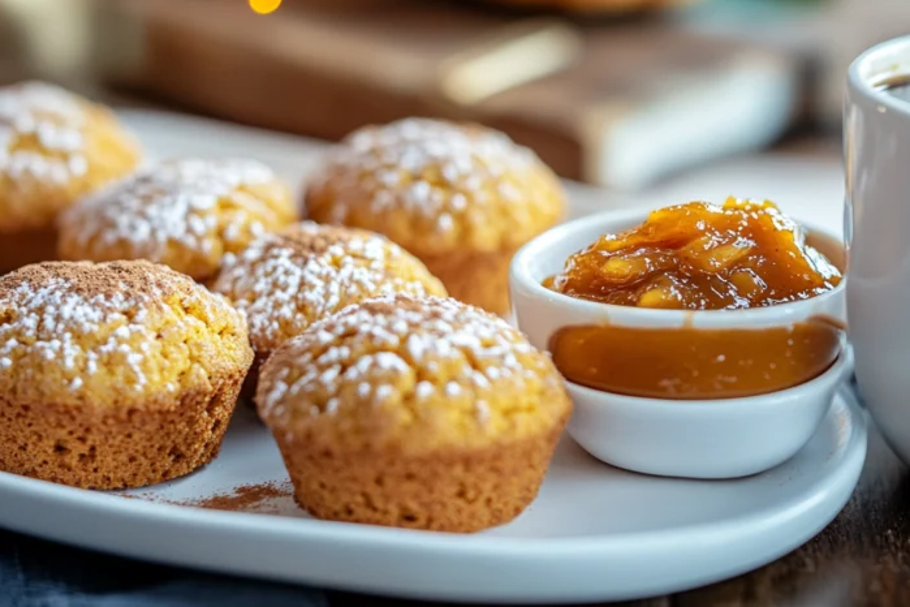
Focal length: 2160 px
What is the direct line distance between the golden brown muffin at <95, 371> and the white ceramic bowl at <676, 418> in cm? about 12.5 centimeters
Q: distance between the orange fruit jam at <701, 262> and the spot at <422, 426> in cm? about 7.7 centimeters
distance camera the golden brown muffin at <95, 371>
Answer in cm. about 46.6 centimeters
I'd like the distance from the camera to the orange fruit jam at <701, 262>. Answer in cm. about 47.5 centimeters
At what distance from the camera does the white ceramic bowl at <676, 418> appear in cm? about 46.3 centimeters
